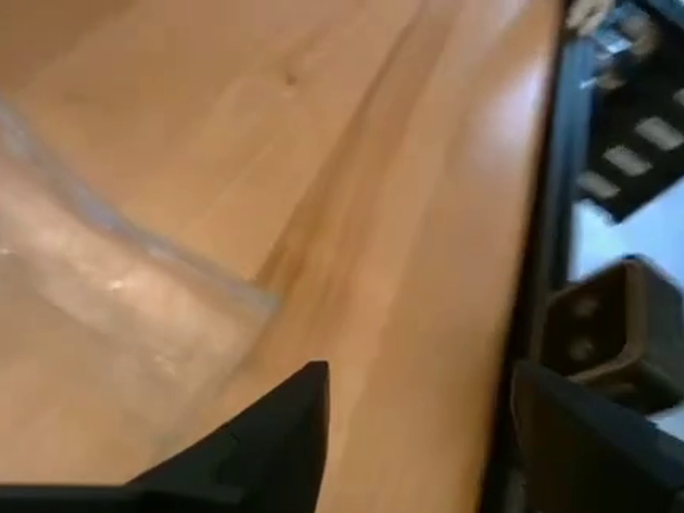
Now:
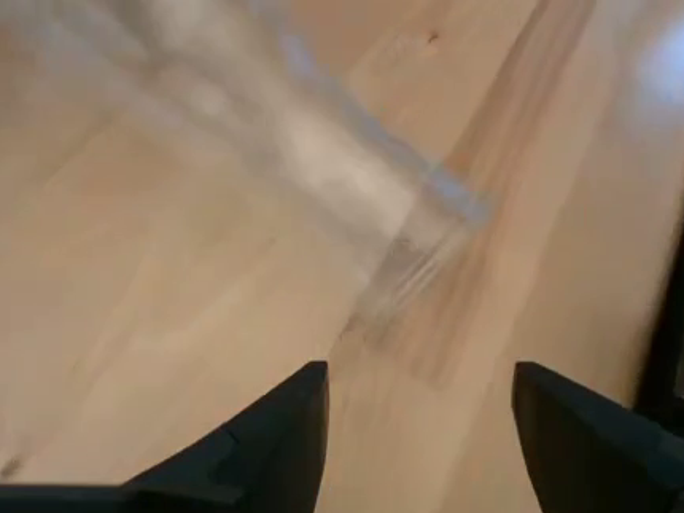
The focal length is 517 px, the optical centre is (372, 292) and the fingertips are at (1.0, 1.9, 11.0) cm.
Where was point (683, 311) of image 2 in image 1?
[529, 321]
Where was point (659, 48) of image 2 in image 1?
[493, 102]
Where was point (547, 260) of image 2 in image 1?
[408, 281]
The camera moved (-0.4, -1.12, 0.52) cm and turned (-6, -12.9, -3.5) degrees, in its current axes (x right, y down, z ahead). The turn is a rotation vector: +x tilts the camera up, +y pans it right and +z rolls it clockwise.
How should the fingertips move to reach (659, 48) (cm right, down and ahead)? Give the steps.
In image 1: (493, 102)
Lens distortion: small, but the parallax is too slight for a reliable depth
Estimated depth: about 25.3 cm
Right of the camera: about 14.3 cm
Down from the camera: about -12.1 cm
From the fingertips = (right, down, depth) - fingertips = (14.3, -12.1, 25.3) - (1.0, 1.9, 11.0) = (13.3, -14.0, 14.3) cm
Would the fingertips close on that exact spot? no
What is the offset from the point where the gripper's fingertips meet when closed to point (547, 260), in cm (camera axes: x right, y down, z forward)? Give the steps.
In image 1: (408, 281)
Lens distortion: small
With the camera's turn undone = (408, 281) rotated by (6, 12.9, 3.5) degrees = (532, 231)
Parallax in y = 231 - 260 = -29 px
Pixels from centre = 231 - 292 = -61 px
Depth = (focal length * move down - pixels from centre * move ahead) / parallax = (517 * (-1.12) - (-61) * 0.52) / (-29) = (-579.04 - (-31.72)) / (-29) = -547.32 / (-29) = 18.9 cm
Right of the camera = (x - centre x) * depth / focal length = (547 - 372) * 18.9 / 517 = 6.4 cm
Down from the camera = (y - centre y) * depth / focal length = (260 - 292) * 18.9 / 517 = -1.2 cm
From the fingertips = (right, down, depth) - fingertips = (6.4, -1.2, 18.9) - (1.0, 1.9, 11.0) = (5.4, -3.1, 7.9) cm
Would the fingertips close on that exact spot? no
